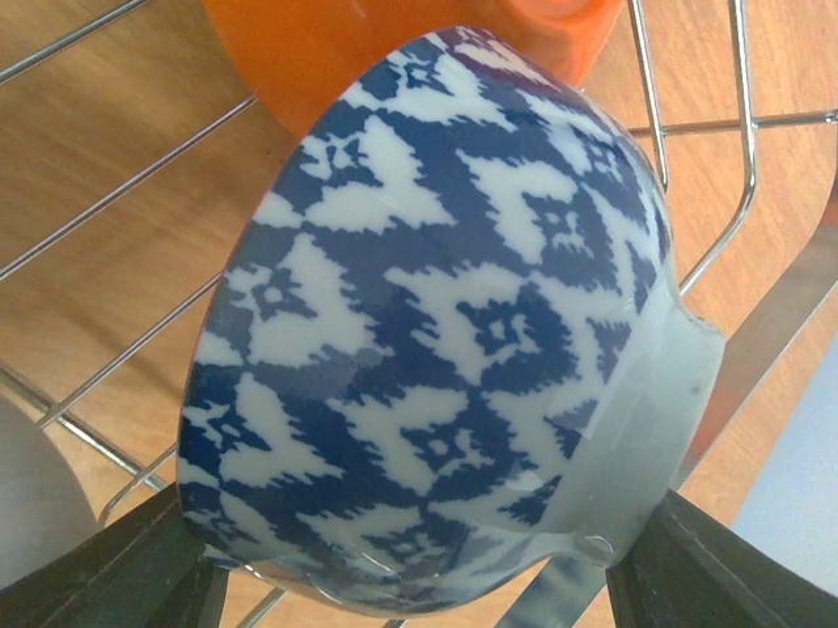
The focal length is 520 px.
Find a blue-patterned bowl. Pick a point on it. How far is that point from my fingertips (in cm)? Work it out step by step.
Where the fingertips would meet: at (418, 492), depth ≈ 9.5 cm
Blue-patterned bowl: at (455, 369), depth ≈ 5.9 cm
Ahead = object depth - fingertip depth = 5.9 - 9.5 = -3.6 cm
Right of the fingertips ≈ 0.4 cm
Down from the fingertips ≈ -2.7 cm
Straight-line distance = sqrt(ahead^2 + right^2 + down^2) = sqrt((-3.6)^2 + 0.4^2 + (-2.7)^2) = 4.5 cm
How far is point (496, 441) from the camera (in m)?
0.061
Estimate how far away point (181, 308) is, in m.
0.157
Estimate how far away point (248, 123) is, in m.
0.153
